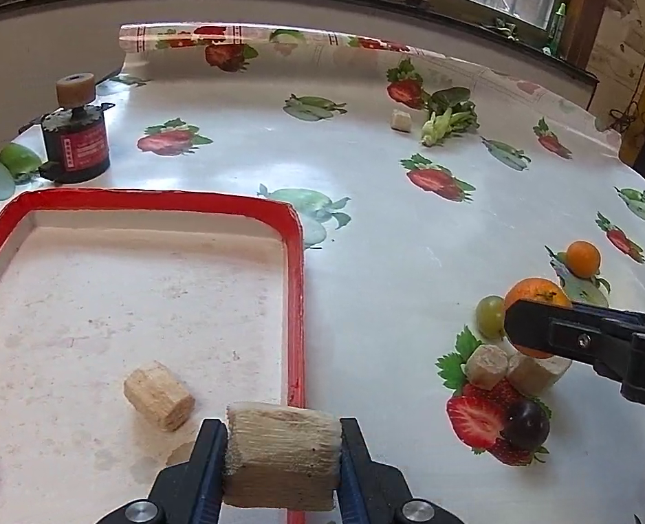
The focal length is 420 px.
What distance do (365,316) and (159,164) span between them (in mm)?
237

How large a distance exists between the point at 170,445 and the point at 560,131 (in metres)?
0.774

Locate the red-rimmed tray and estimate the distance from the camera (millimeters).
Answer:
(295, 298), 225 millimeters

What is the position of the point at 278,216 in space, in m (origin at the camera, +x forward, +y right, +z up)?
(0.283, -0.029, 0.031)

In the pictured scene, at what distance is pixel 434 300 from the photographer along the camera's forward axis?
0.280 m

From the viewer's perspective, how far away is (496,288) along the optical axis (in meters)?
0.304

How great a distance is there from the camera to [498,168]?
489 mm

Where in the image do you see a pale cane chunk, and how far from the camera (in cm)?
(282, 456), 9.7 cm

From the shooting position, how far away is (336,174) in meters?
0.387

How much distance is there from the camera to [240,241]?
287 mm

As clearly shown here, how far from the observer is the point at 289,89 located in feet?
1.844

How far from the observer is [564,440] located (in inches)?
8.30

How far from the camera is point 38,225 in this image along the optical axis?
0.877 feet

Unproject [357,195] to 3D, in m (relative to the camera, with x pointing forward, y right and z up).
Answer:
(0.365, 0.030, 0.058)

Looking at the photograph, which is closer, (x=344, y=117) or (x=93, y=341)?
(x=93, y=341)

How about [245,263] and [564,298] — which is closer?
[564,298]

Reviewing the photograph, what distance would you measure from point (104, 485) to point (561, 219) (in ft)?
1.594

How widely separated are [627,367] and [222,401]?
0.173 metres

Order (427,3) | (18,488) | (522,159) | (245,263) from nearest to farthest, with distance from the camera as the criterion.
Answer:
(18,488)
(245,263)
(522,159)
(427,3)
